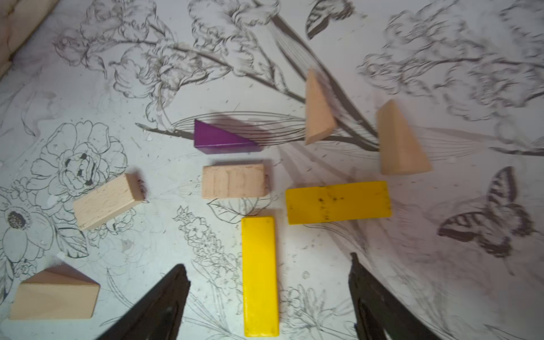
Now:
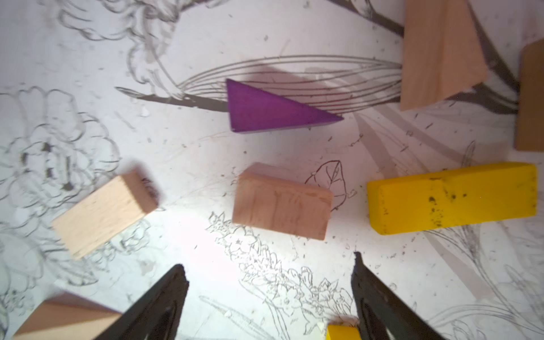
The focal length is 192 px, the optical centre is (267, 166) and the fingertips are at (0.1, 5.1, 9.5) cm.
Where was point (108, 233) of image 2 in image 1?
[107, 212]
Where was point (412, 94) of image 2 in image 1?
[306, 134]
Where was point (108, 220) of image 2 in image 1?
[110, 203]
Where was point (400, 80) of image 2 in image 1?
[304, 128]
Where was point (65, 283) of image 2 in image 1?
[65, 255]
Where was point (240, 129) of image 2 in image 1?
[200, 146]
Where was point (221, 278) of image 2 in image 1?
[178, 258]
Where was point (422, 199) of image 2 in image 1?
[314, 199]
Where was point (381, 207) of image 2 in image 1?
[288, 204]
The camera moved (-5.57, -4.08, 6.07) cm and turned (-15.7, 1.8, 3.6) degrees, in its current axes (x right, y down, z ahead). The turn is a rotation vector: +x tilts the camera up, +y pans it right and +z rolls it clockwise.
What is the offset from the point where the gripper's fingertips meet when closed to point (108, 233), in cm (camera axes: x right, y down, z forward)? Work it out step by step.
In image 1: (107, 212)
Lens distortion: small
Without the rotation = (107, 212) rotated by (15.7, -1.8, -3.6) degrees = (104, 169)
Parallax in y = 169 - 233 = -64 px
Pixels from centre = 169 - 166 = 3 px
Depth = (focal length · move down - pixels from centre · move ahead) / parallax = (192 · (-4.08) - 3 · 6.07) / (-64) = (-783.36 - 18.21) / (-64) = -801.57 / (-64) = 12.5 cm
Right of the camera ≈ -10.4 cm
Down from the camera ≈ 4.1 cm
From the fingertips = (right, down, depth) - fingertips = (-10.4, 4.1, 12.5) - (0.1, 5.1, 9.5) = (-10.5, -1.0, 3.0) cm
Between the fingers? no
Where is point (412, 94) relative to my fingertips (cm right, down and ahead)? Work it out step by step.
In image 1: (306, 134)
Lens distortion: small
Without the rotation = (306, 134) rotated by (15.7, -1.8, -3.6) degrees = (299, 74)
Parallax in x = 299 - 412 = -113 px
Pixels from centre = 299 - 267 = 32 px
Depth = (focal length · move right - pixels from centre · move ahead) / parallax = (192 · (-5.57) - 32 · 6.07) / (-113) = (-1069.44 - 194.24) / (-113) = -1263.68 / (-113) = 11.2 cm
Right of the camera ≈ 8.5 cm
Down from the camera ≈ -3.9 cm
From the fingertips = (right, down, depth) - fingertips = (8.5, -3.9, 11.2) - (0.1, 5.1, 9.5) = (8.4, -9.0, 1.7) cm
Between the fingers? no
